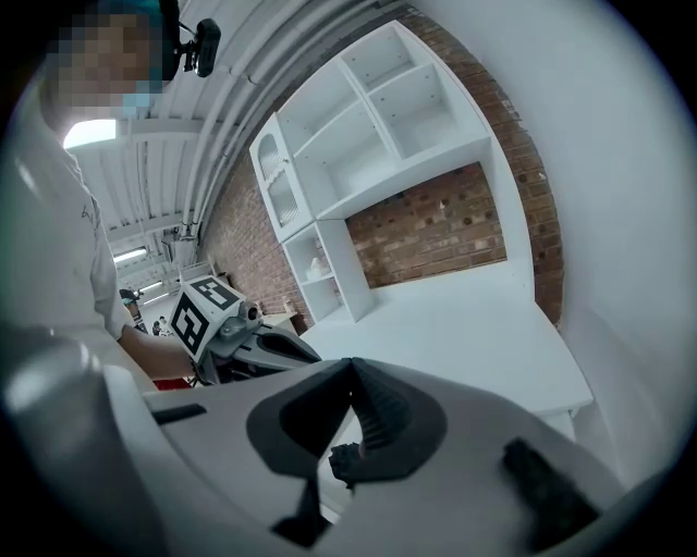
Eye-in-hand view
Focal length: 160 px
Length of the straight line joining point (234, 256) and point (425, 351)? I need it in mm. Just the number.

2425

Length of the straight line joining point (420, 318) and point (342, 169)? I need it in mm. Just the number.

845

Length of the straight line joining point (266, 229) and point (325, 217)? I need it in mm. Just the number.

1008

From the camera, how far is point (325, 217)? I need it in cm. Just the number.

72.2

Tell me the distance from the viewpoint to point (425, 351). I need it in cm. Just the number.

42.3

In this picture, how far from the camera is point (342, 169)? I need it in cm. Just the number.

81.9

